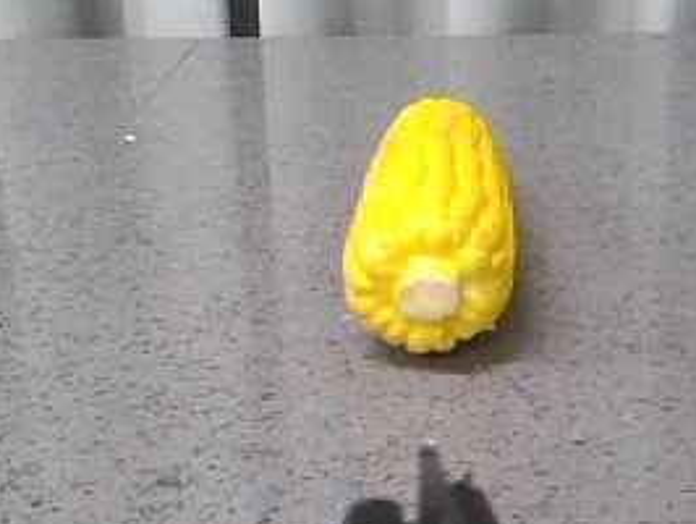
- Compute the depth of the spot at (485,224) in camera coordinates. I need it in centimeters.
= 36.4
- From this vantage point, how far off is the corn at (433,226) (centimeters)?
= 35.7
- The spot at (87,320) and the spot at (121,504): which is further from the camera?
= spot at (87,320)
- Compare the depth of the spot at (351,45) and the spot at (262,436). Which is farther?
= spot at (351,45)
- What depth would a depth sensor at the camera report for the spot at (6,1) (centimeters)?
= 78.7
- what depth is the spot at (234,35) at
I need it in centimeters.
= 79.3
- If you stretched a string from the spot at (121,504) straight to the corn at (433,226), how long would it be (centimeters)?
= 11.3
